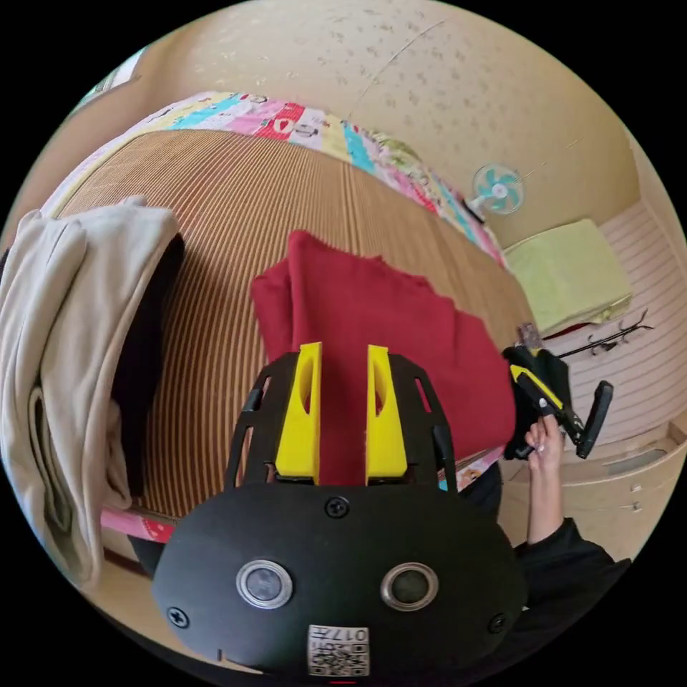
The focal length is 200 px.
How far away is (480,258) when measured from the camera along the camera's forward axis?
720mm

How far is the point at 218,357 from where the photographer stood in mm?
183

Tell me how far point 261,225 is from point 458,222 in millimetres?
958

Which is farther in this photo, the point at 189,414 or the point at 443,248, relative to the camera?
the point at 443,248

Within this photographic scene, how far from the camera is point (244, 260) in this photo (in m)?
0.228

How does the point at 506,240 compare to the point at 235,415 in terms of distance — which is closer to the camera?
the point at 235,415

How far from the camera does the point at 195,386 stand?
0.163 m

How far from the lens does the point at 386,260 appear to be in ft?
1.217

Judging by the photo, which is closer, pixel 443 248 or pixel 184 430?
pixel 184 430

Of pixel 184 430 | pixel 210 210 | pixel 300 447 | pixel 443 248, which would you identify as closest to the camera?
pixel 300 447

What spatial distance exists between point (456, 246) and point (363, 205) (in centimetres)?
41.4

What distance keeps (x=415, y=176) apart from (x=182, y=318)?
1179 mm

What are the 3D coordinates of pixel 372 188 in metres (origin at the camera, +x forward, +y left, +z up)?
(0.474, -0.080, 0.475)

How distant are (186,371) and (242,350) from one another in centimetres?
6.4

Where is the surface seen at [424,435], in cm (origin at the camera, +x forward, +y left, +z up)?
(7.3, -3.1, -3.3)

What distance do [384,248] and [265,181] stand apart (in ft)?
0.924

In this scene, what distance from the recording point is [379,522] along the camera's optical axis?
42 mm

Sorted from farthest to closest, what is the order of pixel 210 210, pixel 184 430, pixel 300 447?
pixel 210 210, pixel 184 430, pixel 300 447

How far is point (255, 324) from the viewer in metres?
0.213

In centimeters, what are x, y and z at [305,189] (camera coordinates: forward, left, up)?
(33.4, 8.1, 33.2)

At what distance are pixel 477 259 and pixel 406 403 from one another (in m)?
0.904

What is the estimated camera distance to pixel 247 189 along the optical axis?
0.266 metres

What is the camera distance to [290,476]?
0.060 meters
